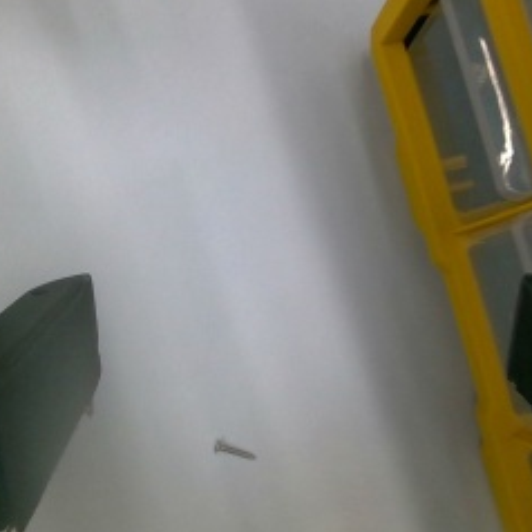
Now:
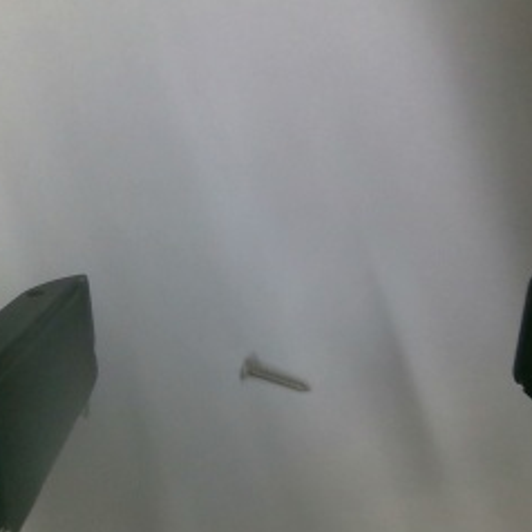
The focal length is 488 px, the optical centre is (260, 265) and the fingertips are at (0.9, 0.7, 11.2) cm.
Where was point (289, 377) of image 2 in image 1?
[244, 450]
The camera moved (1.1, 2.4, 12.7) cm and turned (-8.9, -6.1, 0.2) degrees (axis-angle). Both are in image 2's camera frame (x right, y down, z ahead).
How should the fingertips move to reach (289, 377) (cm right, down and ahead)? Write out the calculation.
Match in image 1: (244, 450)
Lens distortion: small
With the camera's turn undone = (244, 450) rotated by (8.9, 6.1, -0.2) degrees = (296, 368)
Disparity in y = 368 − 377 = -9 px, too small to triangulate
Estimated depth ≈ 16.7 cm
Right of the camera = (x − centre x) × depth ÷ focal length = (289 − 260) × 16.7 ÷ 488 = 1.0 cm
Down from the camera = (y − centre y) × depth ÷ focal length = (377 − 265) × 16.7 ÷ 488 = 3.8 cm
From the fingertips = (right, down, depth) − fingertips = (1.0, 3.8, 16.7) − (0.9, 0.7, 11.2) = (0.1, 3.1, 5.5) cm
Between the fingers? no
